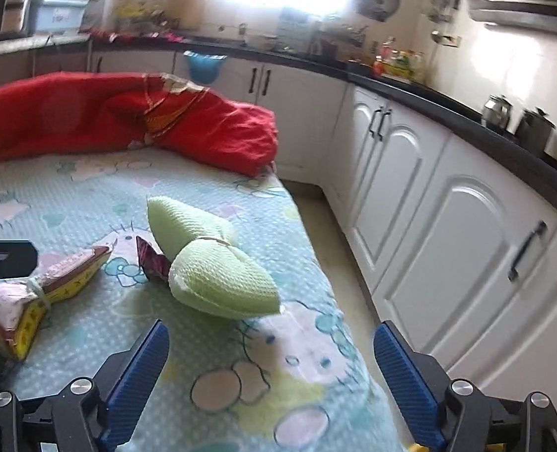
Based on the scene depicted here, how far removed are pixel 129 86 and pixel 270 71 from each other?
1032 mm

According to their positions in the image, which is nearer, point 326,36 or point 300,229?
point 300,229

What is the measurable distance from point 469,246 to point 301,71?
1.104m

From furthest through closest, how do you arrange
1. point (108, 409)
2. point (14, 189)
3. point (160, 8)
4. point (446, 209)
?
point (160, 8) > point (446, 209) > point (14, 189) > point (108, 409)

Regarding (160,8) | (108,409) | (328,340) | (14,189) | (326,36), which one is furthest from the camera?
(326,36)

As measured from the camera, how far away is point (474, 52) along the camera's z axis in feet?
3.699

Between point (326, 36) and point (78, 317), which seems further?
point (326, 36)

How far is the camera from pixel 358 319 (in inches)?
39.19

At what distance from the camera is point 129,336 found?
0.179 metres

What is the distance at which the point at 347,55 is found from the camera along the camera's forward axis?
1.636m

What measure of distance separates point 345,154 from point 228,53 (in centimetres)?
70.8

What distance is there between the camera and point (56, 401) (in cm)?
5.6

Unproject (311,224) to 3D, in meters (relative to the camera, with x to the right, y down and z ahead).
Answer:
(0.158, -0.010, 1.458)

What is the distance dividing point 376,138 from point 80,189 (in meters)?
1.003

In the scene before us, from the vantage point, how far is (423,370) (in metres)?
0.079

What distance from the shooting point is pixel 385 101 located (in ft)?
3.287

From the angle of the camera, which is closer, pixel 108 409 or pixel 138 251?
pixel 108 409

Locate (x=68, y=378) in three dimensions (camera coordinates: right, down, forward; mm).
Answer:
(-130, 92, 137)

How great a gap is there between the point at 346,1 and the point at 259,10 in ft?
1.832

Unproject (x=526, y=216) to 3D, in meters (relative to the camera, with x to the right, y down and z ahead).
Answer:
(0.458, -0.027, 0.422)

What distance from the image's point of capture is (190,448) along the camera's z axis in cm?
12.8

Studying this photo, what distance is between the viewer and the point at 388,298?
866 mm

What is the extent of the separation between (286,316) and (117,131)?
1.226ft
